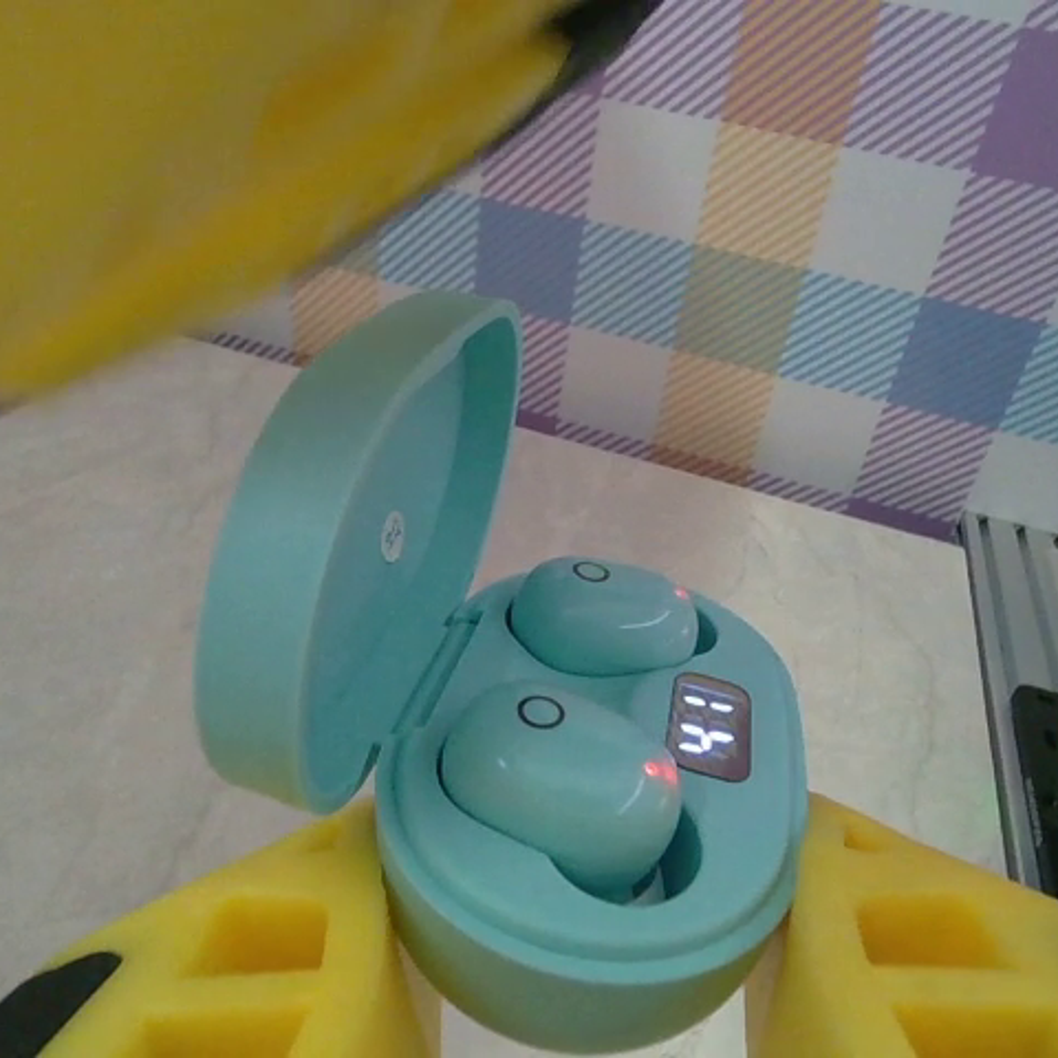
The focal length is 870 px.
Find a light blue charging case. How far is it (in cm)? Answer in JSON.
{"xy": [344, 651], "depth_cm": 7.6}
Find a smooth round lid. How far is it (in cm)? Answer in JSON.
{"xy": [360, 468], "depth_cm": 6.3}
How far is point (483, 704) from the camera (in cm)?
7.7
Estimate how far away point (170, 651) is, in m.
0.465
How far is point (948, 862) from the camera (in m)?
0.079
